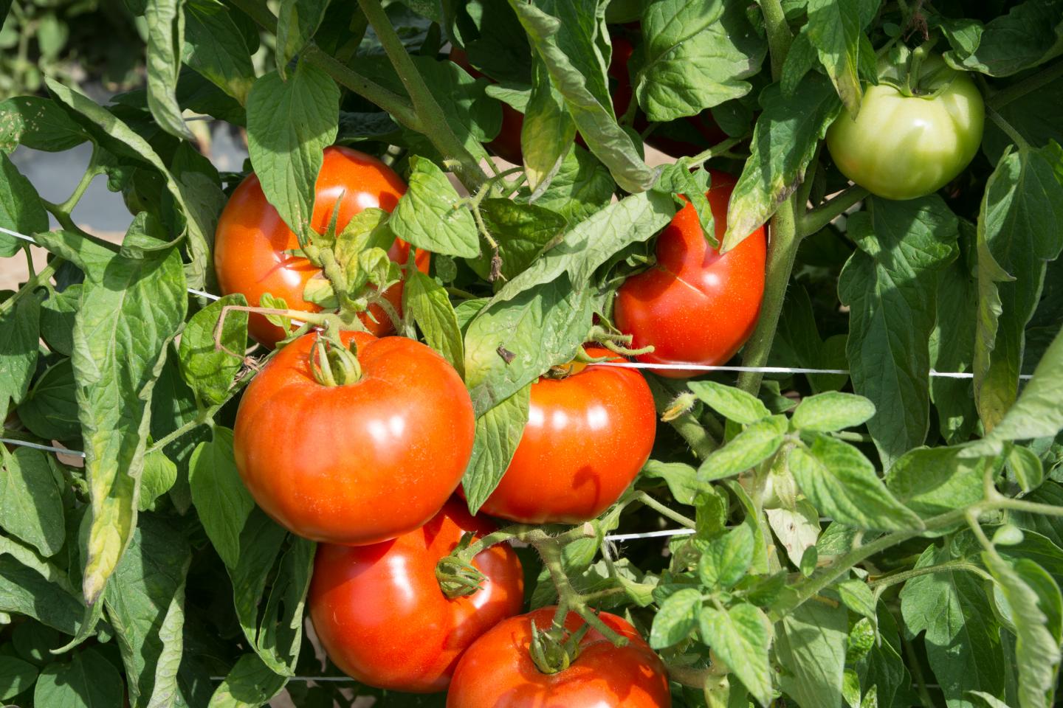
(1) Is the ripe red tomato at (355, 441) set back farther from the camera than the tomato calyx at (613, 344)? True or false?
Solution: False
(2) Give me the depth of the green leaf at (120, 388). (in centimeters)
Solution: The green leaf at (120, 388) sits about 55.7 centimeters away.
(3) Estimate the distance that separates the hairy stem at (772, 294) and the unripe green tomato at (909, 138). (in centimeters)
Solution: 8.5 centimeters or so.
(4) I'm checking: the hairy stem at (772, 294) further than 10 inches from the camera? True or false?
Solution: True
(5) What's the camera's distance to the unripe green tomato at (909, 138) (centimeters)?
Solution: Maybe 56.2 centimeters.
